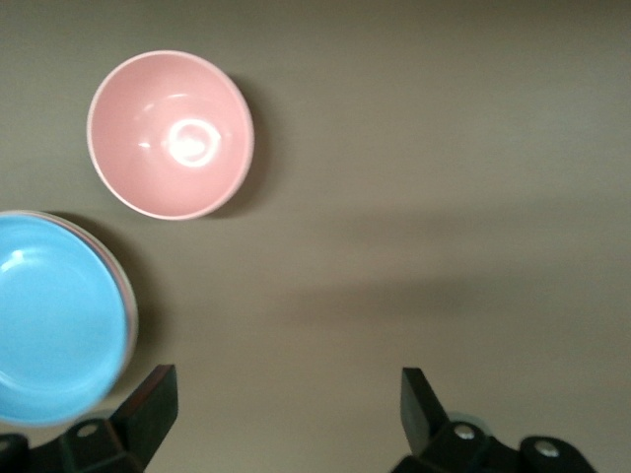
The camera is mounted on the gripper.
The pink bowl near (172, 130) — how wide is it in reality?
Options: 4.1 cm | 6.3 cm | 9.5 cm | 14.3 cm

14.3 cm

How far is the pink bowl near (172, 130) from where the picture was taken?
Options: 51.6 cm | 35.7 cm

35.7 cm

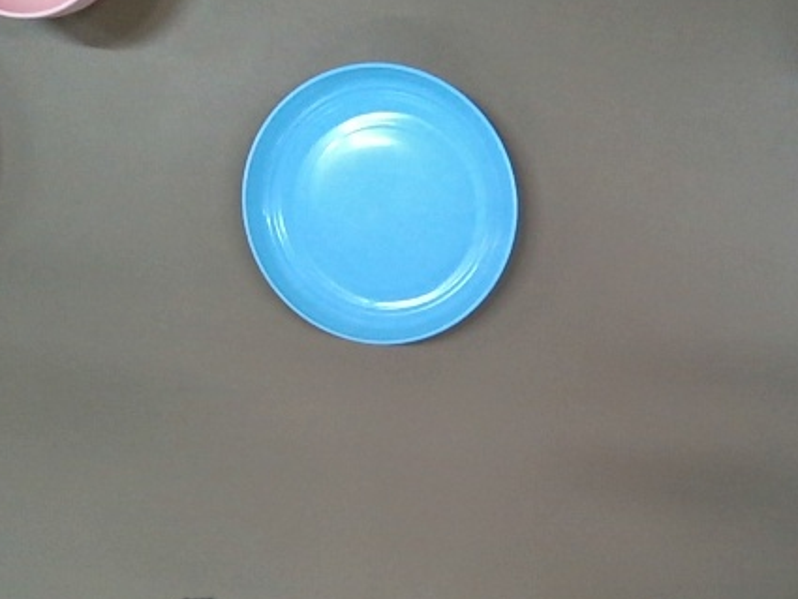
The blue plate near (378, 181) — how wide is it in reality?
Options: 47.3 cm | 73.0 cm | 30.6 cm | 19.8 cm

19.8 cm

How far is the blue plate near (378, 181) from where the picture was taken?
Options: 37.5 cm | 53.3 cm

53.3 cm

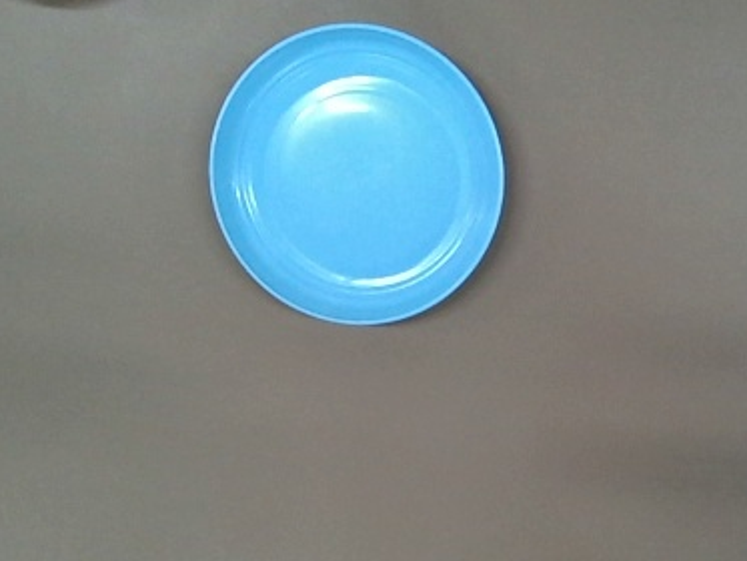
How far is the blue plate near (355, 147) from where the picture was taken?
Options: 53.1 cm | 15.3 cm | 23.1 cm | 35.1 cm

53.1 cm

